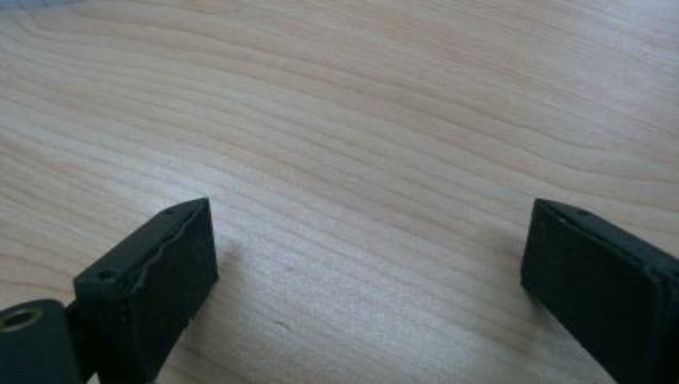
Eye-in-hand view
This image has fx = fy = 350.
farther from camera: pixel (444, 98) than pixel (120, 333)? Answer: Yes.
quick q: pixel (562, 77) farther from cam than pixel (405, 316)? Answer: Yes.
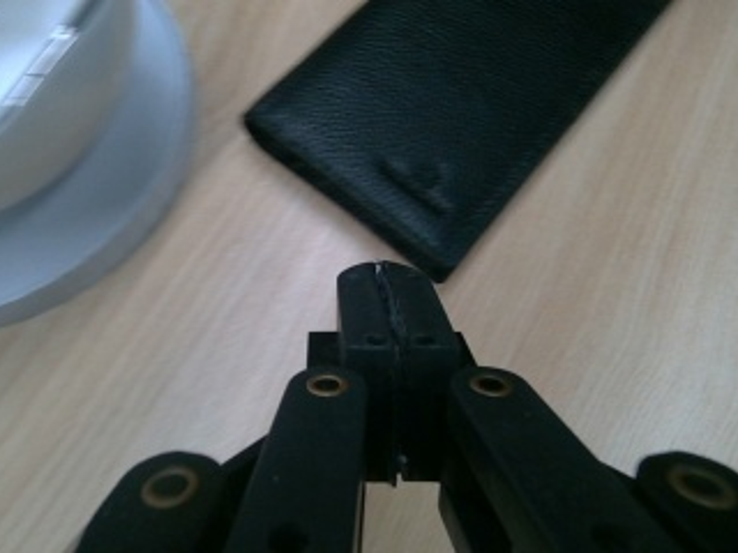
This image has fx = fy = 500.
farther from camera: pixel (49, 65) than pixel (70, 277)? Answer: No.
